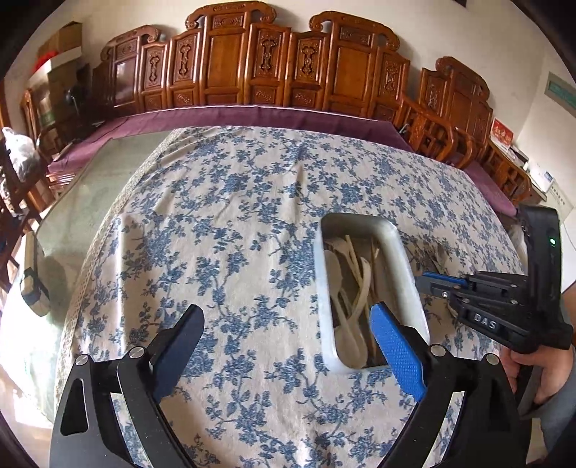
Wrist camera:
| true distance pixel (x=171, y=371) to pixel (x=348, y=383) | 215 millimeters |
| pixel (x=473, y=256) range from camera | 362 millimeters |
| distance pixel (x=473, y=256) to pixel (x=271, y=298) | 440 millimeters |
| pixel (x=348, y=383) observed depth | 216 millimeters |
| far object pixel (x=163, y=365) vs pixel (x=322, y=365) | Pixel (x=322, y=365) |
| pixel (x=469, y=160) ↔ pixel (x=163, y=365) distance | 1087 millimeters |
